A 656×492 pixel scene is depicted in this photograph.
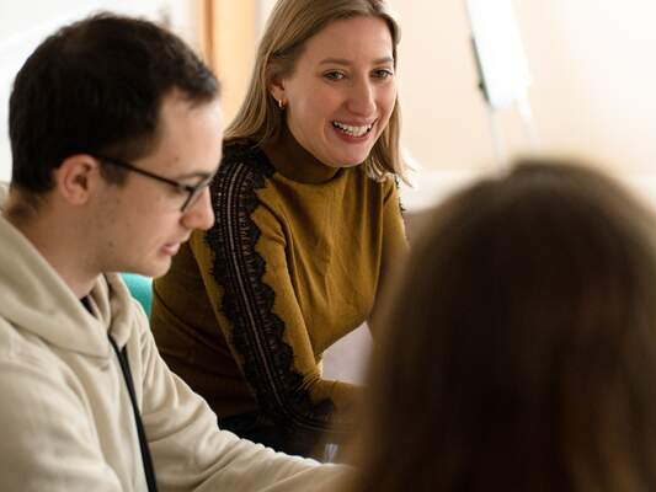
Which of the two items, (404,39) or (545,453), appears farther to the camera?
(404,39)

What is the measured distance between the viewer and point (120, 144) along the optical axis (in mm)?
1427

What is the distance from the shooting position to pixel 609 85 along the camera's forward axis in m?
5.28

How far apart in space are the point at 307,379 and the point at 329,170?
40cm

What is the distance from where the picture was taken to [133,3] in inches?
149

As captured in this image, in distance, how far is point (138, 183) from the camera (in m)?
1.46

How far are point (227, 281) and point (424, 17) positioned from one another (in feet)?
11.2

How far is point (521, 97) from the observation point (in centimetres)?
435

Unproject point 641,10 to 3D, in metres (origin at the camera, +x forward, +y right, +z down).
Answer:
(5.17, 1.25, -0.94)

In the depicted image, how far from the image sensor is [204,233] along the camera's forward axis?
2.04 m

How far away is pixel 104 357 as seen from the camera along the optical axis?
1489 mm

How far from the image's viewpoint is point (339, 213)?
2272mm

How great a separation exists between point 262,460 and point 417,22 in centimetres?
379

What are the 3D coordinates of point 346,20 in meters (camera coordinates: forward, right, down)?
(2.21, 0.03, -0.39)

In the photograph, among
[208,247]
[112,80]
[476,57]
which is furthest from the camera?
[476,57]

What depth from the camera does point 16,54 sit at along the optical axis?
2942mm

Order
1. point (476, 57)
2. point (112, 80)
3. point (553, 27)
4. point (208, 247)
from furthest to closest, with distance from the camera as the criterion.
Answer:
point (553, 27) → point (476, 57) → point (208, 247) → point (112, 80)

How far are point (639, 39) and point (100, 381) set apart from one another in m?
4.14

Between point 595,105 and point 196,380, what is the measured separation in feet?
11.5

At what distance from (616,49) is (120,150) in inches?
162

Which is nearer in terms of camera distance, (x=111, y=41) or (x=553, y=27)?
(x=111, y=41)

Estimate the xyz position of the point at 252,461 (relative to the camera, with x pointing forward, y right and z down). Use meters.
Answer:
(1.71, -0.10, 0.28)

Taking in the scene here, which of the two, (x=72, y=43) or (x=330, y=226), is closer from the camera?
(x=72, y=43)
